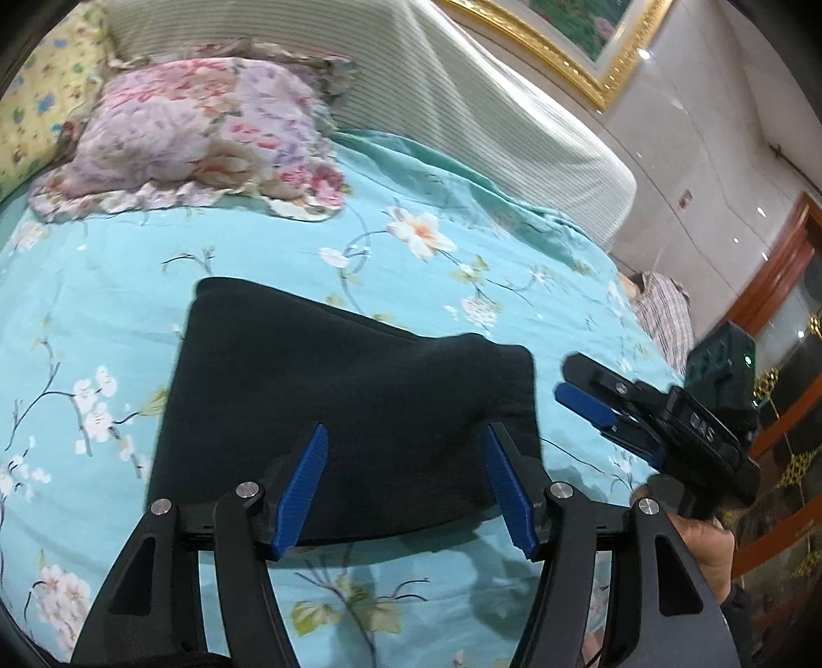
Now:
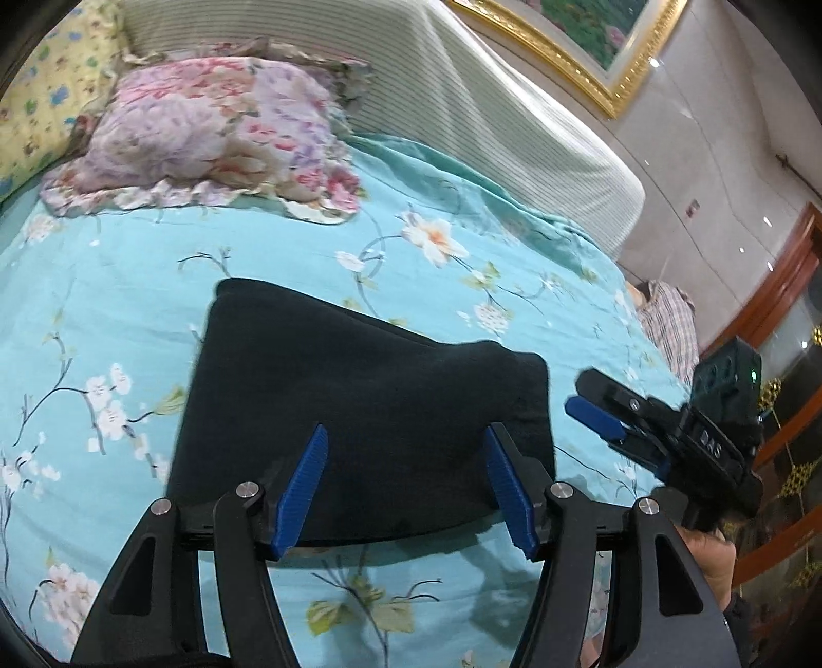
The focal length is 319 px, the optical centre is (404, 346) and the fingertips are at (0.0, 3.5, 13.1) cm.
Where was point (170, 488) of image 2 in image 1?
[154, 488]
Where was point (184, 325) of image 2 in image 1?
[168, 325]
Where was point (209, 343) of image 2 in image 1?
[191, 343]
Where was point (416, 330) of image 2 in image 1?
[400, 325]
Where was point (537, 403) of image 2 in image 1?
[522, 396]
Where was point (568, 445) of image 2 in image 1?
[562, 439]
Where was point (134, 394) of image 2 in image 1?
[120, 396]
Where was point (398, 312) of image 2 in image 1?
[383, 307]
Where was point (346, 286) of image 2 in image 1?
[330, 283]
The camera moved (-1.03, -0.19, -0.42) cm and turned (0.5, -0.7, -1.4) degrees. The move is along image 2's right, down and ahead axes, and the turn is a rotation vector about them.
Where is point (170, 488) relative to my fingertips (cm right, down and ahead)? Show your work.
In image 1: (154, 488)
Lens distortion: too large to triangulate
Depth by eye ≈ 11.4 cm
Right of the camera ≈ -11.5 cm
Down from the camera ≈ 7.0 cm
Offset = (right, down, depth) - fingertips = (-11.5, 7.0, 11.4) - (0.0, 3.5, 13.1) = (-11.5, 3.5, -1.7) cm
Would closing now pinch that exact spot? no
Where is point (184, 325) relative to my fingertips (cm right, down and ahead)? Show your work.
In image 1: (168, 325)
Lens distortion: too large to triangulate
Depth by eye ≈ 21.0 cm
Right of the camera ≈ -17.6 cm
Down from the camera ≈ -1.7 cm
Offset = (right, down, depth) - fingertips = (-17.6, -1.7, 21.0) - (0.0, 3.5, 13.1) = (-17.6, -5.2, 7.9) cm
Would closing now pinch that exact spot? no
